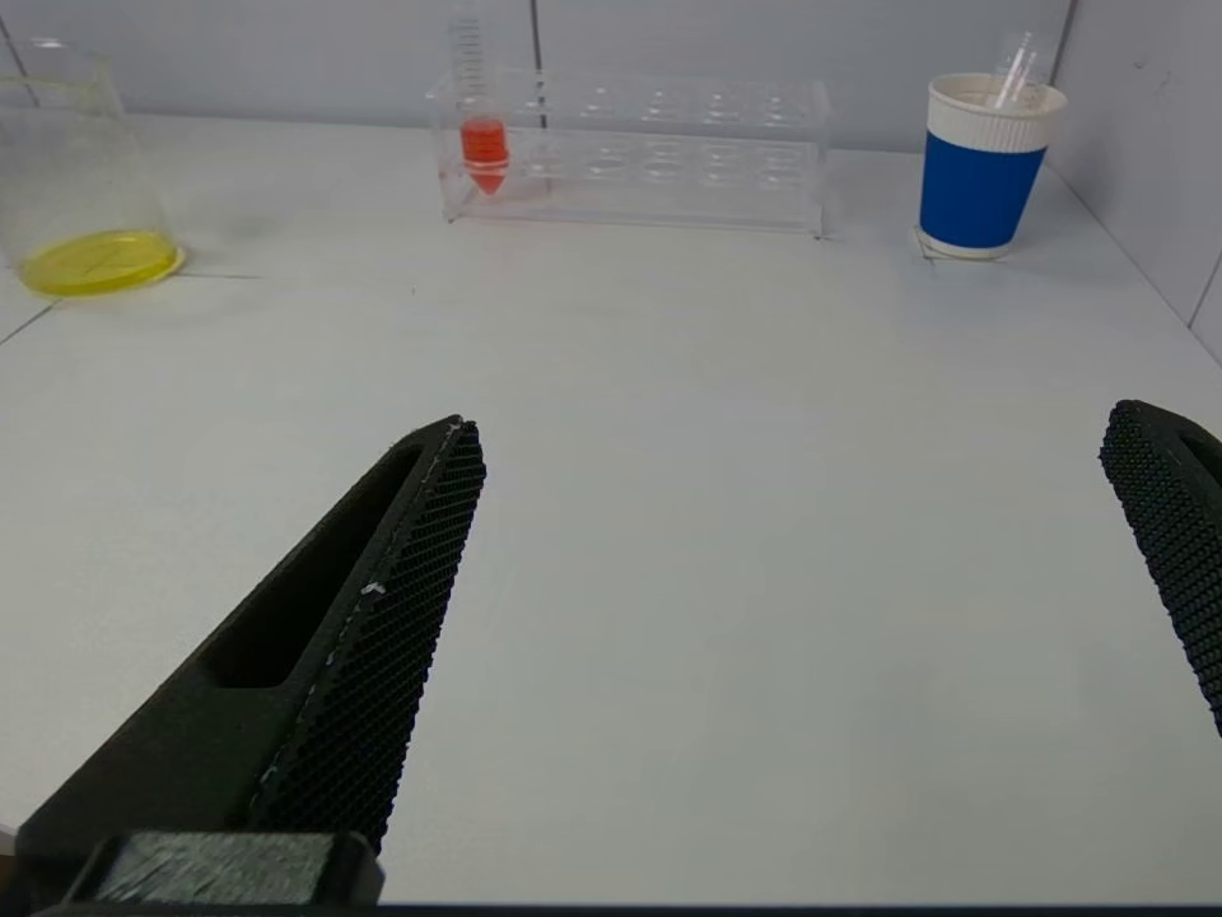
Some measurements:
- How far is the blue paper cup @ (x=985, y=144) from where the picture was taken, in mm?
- The blue paper cup @ (x=985, y=144) sits about 453 millimetres away.
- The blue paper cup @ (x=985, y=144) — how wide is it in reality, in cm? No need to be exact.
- It's about 6 centimetres across.
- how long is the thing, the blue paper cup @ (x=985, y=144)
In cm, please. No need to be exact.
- It comes to about 11 centimetres.
